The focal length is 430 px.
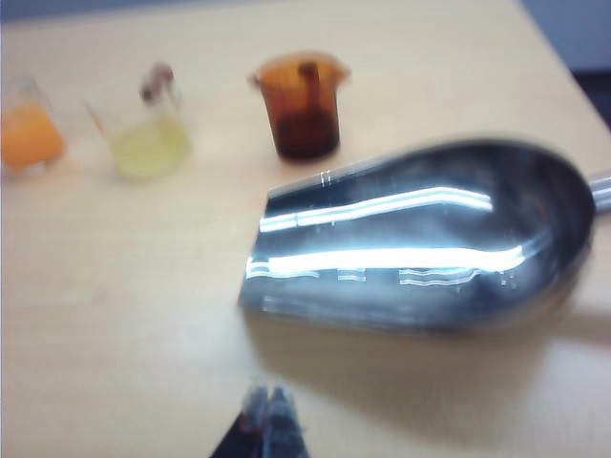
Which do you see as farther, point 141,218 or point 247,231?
point 141,218

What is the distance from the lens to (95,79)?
0.50m

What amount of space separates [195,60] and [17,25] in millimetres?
446

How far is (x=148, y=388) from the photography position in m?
0.21

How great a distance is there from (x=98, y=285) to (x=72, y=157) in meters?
0.17

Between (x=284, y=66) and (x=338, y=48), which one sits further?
(x=338, y=48)

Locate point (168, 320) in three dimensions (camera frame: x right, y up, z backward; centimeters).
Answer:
(-7.7, -5.0, -23.4)

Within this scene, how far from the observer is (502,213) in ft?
0.70

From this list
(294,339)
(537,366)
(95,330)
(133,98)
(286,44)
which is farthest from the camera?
(286,44)

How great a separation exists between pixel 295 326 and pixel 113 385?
0.300 feet

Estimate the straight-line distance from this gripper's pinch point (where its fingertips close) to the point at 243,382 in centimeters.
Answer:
11.4

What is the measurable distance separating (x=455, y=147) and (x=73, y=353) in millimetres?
227

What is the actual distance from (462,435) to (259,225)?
16.5cm

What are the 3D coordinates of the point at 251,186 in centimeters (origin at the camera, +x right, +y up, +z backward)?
(-4.3, 3.0, -31.1)

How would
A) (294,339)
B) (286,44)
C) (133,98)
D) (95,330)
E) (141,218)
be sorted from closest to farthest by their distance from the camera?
(294,339) < (95,330) < (141,218) < (133,98) < (286,44)

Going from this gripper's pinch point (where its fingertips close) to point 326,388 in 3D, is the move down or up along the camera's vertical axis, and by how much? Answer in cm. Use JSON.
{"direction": "down", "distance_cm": 3.5}

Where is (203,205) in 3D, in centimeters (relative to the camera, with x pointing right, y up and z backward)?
(-7.5, 1.5, -30.2)

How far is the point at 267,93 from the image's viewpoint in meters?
0.30

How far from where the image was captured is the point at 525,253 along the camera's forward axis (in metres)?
0.20

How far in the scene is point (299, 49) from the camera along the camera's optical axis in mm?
480

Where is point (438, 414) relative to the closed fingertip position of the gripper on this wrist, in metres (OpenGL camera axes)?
(0.062, -0.040, -0.084)

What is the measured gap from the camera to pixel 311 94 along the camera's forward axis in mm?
295

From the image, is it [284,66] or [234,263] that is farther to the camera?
[284,66]

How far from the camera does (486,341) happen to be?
0.659 ft

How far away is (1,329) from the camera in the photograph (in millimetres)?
245

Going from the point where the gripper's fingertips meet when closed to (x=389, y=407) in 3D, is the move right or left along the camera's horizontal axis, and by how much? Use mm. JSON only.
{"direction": "right", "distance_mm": 42}
